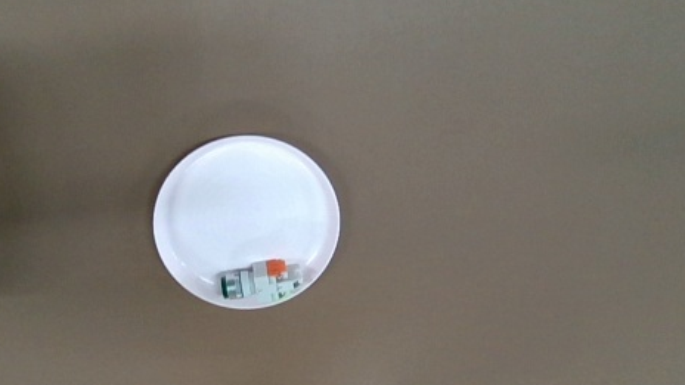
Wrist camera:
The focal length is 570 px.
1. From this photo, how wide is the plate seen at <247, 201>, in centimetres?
18.4 centimetres
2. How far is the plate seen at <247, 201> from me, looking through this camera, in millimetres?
574 millimetres
